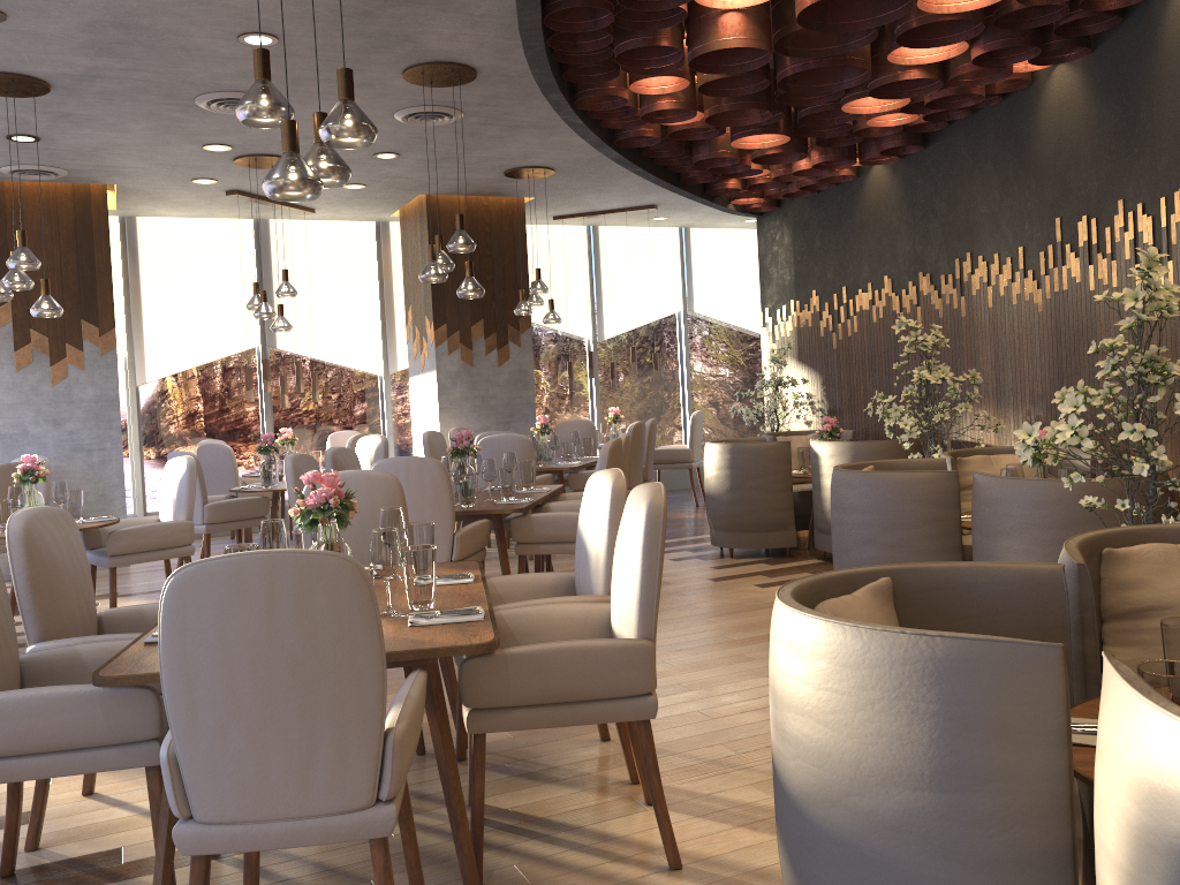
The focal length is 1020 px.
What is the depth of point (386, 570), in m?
2.838
